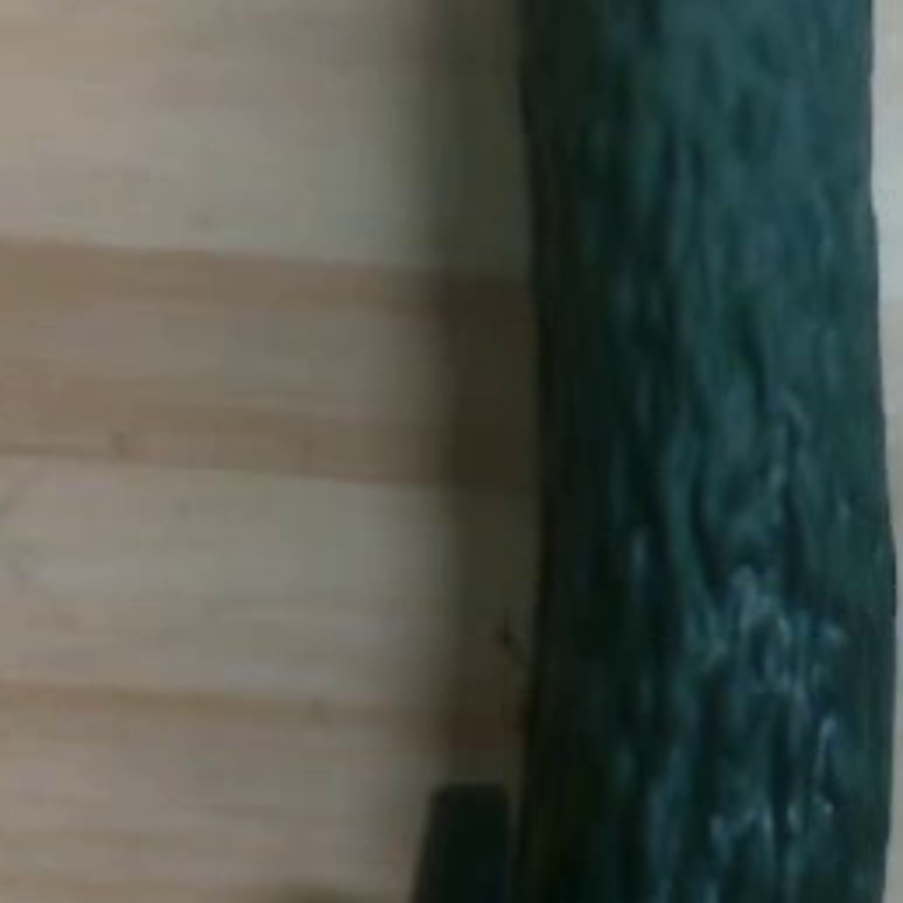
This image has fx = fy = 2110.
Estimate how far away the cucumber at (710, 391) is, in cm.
17.4
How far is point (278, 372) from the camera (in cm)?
22.9
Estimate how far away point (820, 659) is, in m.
0.166
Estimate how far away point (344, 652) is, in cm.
22.2
